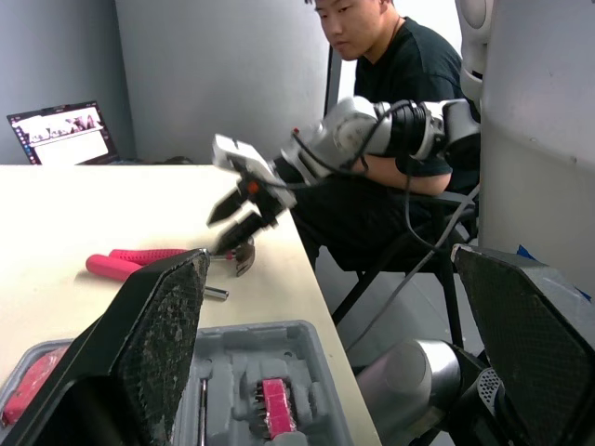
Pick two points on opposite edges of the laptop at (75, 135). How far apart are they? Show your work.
Physical size ≈ 25.8 cm
Opposite edges: (20, 144), (108, 130)
Size in pixels = √((108 - 20)² + (144 - 130)²) = 89 px
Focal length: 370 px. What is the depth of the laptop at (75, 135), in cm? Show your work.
Distance = focal length · physical size / size in pixels = 370 · 25.8 / 89 = 107.3 cm
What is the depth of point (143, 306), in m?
0.065
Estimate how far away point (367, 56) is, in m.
0.869
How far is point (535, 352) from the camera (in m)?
0.071
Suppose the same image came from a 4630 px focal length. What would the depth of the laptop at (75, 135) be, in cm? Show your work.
Distance = focal length · physical size / size in pixels = 4630 · 25.8 / 89 = 1342.2 cm
